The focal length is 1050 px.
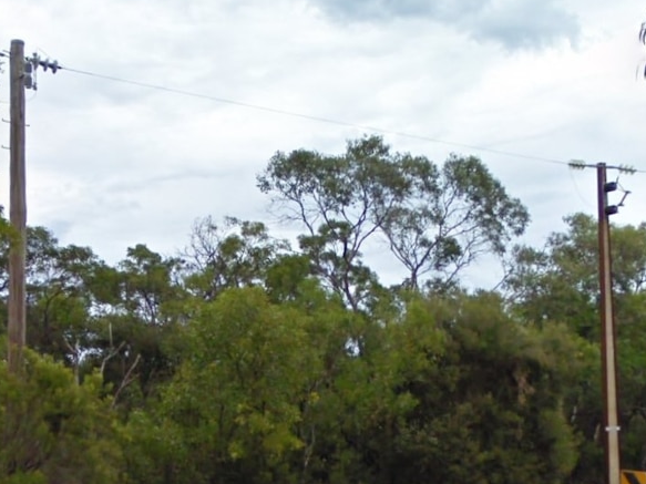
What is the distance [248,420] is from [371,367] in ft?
15.8

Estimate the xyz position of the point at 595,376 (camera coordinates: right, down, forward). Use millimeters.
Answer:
(8069, 3971, 31742)

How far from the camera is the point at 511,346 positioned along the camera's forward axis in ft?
85.5

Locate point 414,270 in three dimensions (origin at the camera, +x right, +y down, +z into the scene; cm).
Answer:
(352, 110, 4061)

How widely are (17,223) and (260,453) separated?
26.9 feet

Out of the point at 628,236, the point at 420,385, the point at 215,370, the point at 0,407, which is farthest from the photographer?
the point at 628,236

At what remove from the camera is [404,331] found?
83.0 feet

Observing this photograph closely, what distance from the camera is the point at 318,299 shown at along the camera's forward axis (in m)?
26.1

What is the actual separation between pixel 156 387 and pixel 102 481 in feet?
35.6

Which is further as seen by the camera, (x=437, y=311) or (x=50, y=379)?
(x=437, y=311)

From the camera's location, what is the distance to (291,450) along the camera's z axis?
22.8m

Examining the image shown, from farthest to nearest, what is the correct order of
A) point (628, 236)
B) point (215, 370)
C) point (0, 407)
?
point (628, 236) > point (215, 370) > point (0, 407)

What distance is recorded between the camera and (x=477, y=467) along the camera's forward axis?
24.3 metres

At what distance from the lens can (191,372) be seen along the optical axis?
70.2ft

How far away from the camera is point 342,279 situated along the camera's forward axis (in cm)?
3897

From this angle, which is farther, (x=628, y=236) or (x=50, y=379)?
(x=628, y=236)

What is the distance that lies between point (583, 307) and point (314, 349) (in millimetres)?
13889

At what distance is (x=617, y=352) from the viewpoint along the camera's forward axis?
1278 inches

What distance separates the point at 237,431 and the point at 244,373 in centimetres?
119

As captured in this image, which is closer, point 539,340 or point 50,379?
point 50,379

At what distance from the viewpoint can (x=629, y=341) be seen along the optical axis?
33016 mm

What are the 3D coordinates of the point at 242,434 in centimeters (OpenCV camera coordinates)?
(-164, 391, 2137)

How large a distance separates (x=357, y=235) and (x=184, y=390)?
19281mm
